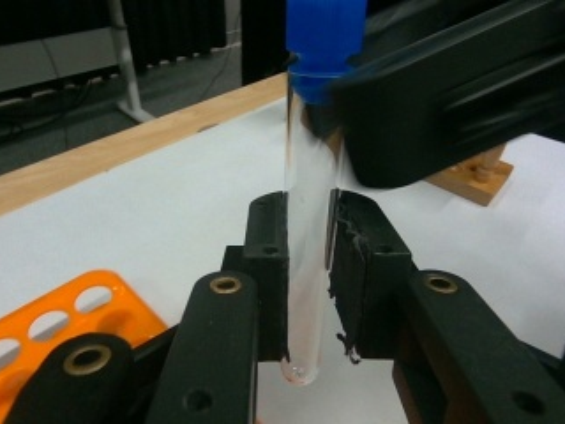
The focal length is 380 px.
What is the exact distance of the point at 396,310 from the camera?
0.259 ft

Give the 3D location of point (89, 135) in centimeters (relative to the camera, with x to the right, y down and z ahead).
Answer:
(-85.4, -33.9, 166.9)

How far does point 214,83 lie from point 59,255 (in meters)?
2.073

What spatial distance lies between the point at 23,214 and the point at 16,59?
1.431 metres

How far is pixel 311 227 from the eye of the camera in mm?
84

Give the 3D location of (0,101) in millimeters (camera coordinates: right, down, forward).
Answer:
(-1333, -522, 1770)

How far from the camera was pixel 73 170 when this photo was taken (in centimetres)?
39.8

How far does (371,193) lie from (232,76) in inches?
83.22

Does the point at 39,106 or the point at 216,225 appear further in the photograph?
the point at 39,106

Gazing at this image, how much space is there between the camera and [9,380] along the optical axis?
6.28 inches

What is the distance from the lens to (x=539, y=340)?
24.6cm

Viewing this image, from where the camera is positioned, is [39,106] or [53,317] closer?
[53,317]

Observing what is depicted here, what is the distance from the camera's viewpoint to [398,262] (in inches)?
2.97

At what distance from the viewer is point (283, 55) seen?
4.421 feet

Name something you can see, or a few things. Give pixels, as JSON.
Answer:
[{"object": "clear test tube", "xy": [306, 177]}]

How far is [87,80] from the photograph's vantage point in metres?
2.019

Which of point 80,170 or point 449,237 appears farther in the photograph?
point 80,170

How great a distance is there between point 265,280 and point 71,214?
11.47 inches
